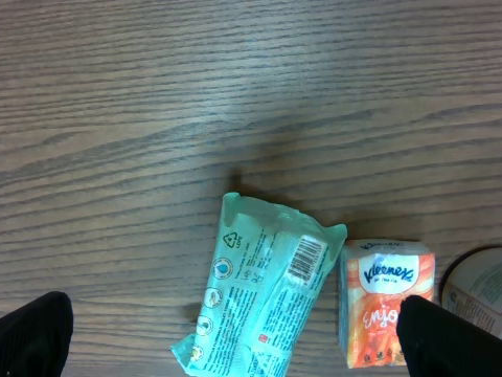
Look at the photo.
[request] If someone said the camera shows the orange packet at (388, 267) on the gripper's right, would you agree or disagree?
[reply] Agree.
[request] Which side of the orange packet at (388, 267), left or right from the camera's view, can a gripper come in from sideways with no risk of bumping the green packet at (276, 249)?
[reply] Right.
